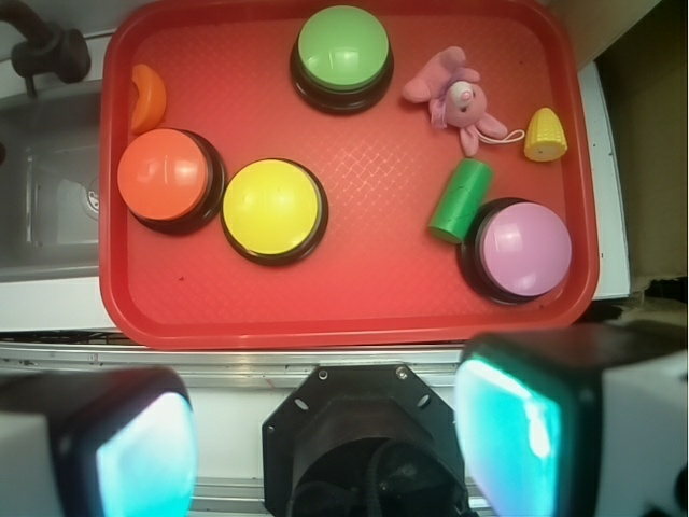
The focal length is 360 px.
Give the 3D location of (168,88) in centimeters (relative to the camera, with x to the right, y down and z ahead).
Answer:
(-14.1, -15.6, 30.6)

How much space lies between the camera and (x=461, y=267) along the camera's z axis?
29.8 centimetres

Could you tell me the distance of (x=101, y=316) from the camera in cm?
30.0

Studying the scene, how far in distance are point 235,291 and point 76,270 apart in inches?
5.73

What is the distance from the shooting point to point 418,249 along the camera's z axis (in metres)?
0.299

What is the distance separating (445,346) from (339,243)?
12.2 centimetres

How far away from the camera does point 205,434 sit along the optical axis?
292 mm

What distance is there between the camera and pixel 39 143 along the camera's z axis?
310 mm

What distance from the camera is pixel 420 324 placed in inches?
11.44

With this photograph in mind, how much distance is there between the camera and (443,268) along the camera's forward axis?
29.8 centimetres

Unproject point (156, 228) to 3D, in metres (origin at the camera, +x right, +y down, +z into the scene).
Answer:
(-0.143, -0.029, 0.293)

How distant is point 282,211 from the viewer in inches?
10.62

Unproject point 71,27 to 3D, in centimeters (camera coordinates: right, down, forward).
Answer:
(-24.3, -22.5, 30.4)

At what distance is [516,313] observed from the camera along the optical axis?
11.63 inches

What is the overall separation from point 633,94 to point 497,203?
0.169m

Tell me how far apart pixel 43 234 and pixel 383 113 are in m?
0.324

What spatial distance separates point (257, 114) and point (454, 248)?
0.204 meters

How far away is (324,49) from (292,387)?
27.4 centimetres
